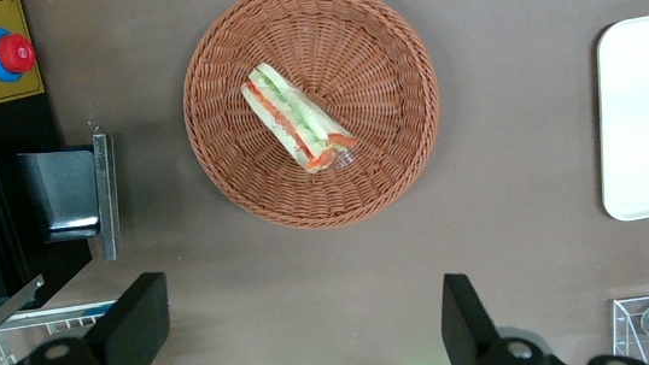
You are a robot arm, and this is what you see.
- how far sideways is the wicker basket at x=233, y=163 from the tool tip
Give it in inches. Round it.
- 5 in left
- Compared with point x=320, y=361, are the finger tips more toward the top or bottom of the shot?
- top
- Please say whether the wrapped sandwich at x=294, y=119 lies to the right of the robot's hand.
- no
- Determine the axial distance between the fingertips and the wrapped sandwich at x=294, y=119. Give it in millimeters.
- 343 mm
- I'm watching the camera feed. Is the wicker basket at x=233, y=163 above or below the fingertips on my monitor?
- above
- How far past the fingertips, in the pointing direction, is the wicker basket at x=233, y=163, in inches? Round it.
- 16 in
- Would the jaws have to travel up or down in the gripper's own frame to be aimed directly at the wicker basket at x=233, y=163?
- down
